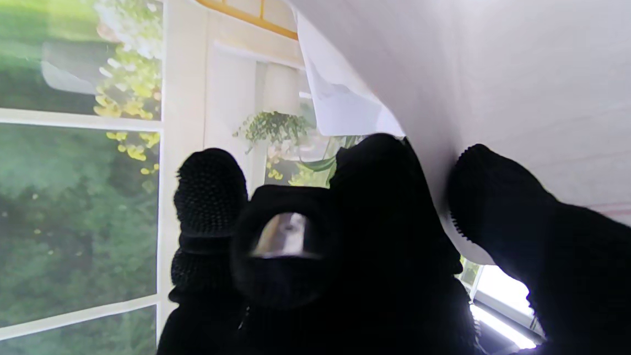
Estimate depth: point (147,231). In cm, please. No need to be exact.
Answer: ~37 cm
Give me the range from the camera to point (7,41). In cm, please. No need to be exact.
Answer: ~28 cm
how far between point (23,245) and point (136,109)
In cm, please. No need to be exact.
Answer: ~17 cm
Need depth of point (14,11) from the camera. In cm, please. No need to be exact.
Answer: ~27 cm
